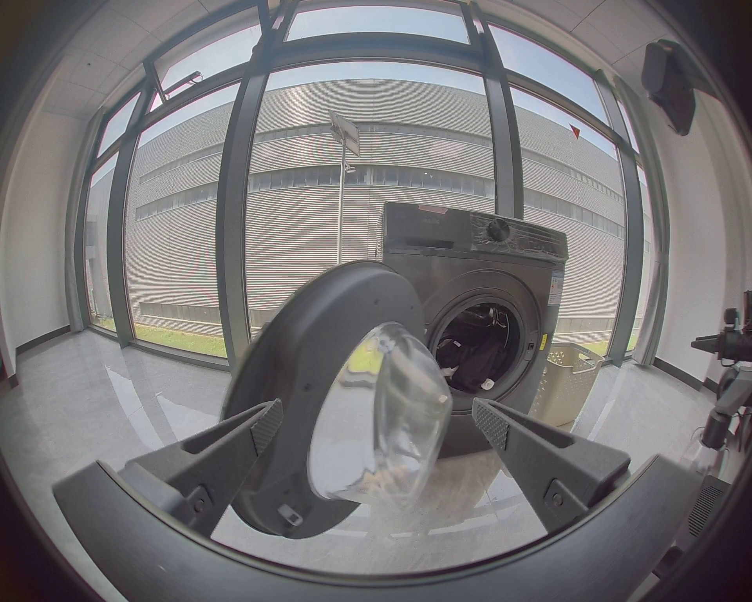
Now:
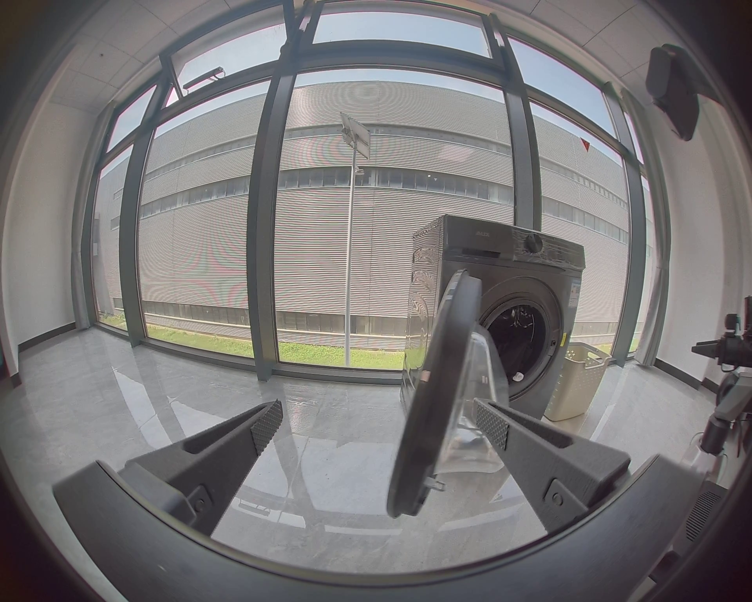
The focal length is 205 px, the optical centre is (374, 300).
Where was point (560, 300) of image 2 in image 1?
[537, 297]
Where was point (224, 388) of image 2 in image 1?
[199, 387]
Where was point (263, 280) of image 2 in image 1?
[234, 280]
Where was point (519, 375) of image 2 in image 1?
[489, 383]
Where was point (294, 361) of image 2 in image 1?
hidden
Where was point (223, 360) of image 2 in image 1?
[202, 360]
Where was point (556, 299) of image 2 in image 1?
[532, 295]
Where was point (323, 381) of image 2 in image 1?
hidden
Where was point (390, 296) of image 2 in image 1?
hidden
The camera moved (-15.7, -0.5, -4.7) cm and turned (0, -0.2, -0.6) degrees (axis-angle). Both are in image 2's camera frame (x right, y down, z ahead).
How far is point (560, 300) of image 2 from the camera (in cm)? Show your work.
In image 1: (537, 297)
Lens distortion: too large to triangulate
Estimated depth ≈ 55.4 cm
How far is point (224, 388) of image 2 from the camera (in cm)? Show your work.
In image 1: (199, 387)
Lens distortion: too large to triangulate
Estimated depth ≈ 94.2 cm
